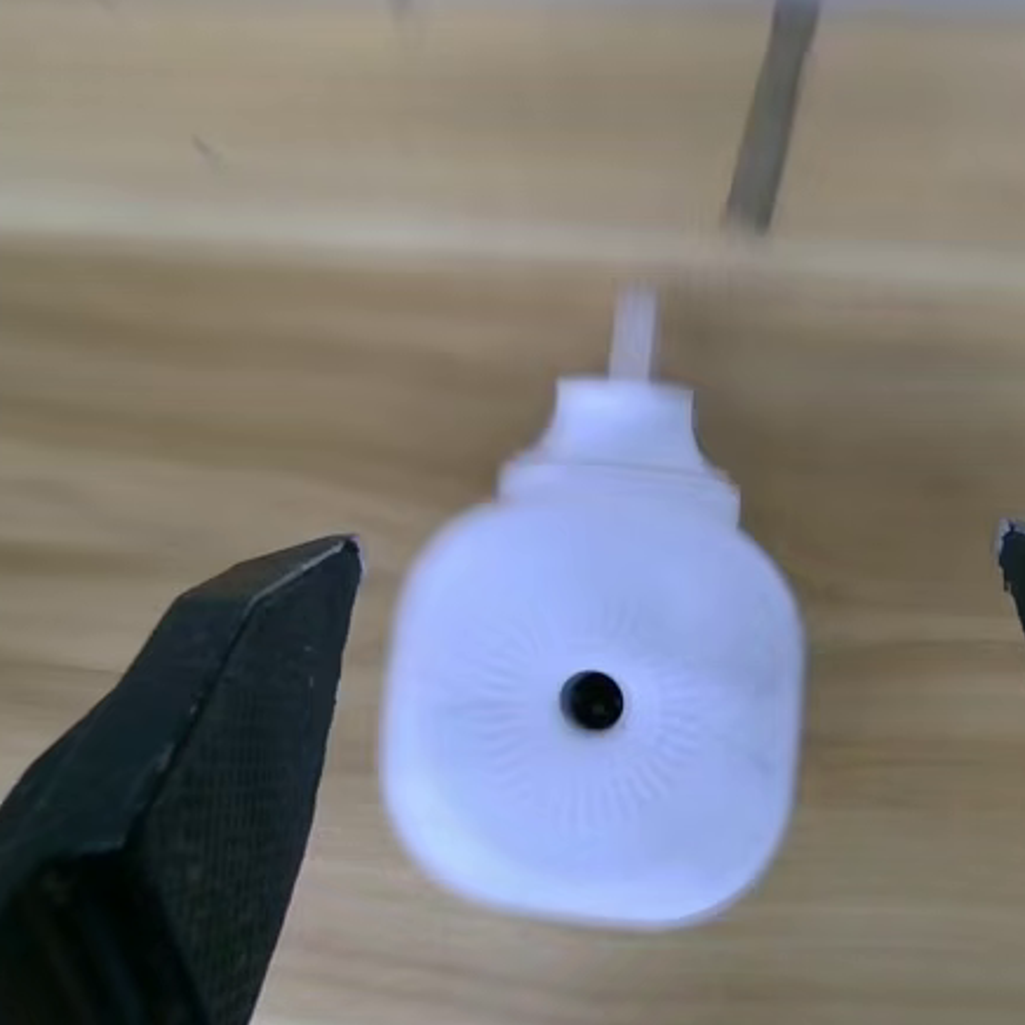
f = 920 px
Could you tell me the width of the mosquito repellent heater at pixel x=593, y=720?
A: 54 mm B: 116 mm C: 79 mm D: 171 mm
A
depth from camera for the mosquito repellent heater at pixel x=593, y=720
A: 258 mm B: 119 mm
B
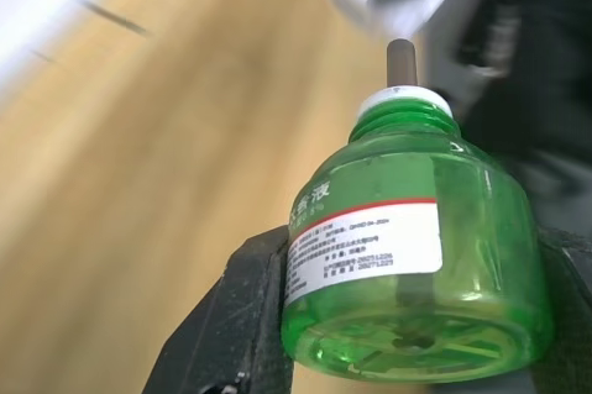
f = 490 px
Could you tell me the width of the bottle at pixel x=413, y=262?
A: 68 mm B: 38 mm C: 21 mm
B
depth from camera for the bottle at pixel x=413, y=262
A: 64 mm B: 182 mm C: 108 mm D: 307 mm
A
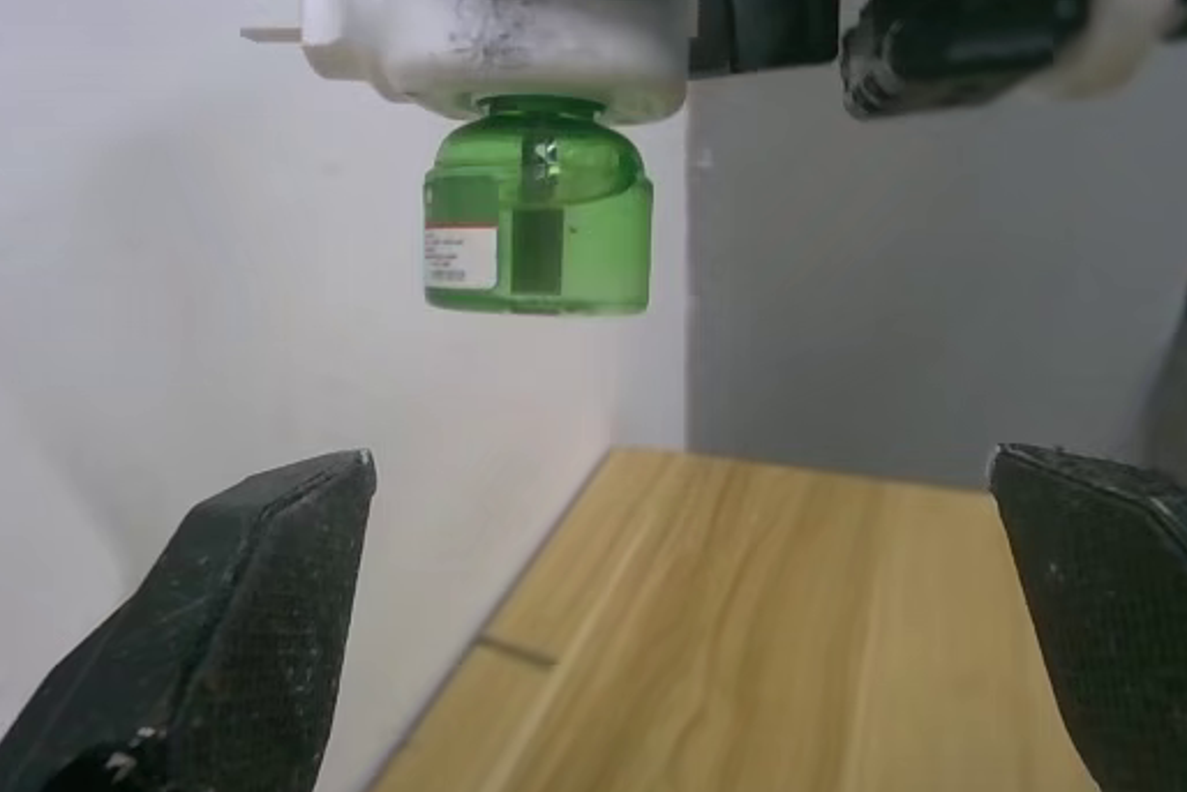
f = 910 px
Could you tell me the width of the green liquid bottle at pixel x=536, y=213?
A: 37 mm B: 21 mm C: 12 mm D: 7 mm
A
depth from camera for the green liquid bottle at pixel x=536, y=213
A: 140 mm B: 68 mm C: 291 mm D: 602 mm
A
